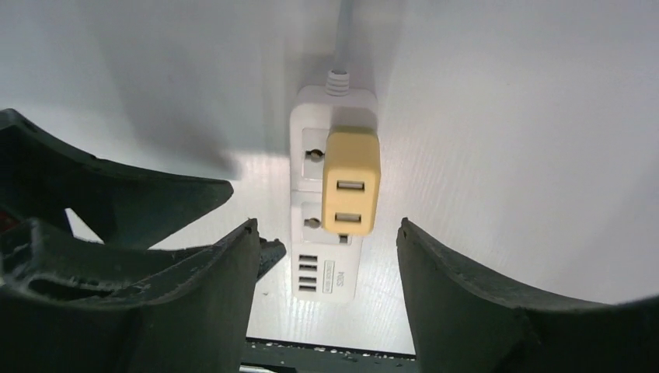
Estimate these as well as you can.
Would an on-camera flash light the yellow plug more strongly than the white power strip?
Yes
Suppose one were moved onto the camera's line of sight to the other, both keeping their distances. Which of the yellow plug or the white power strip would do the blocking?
The yellow plug
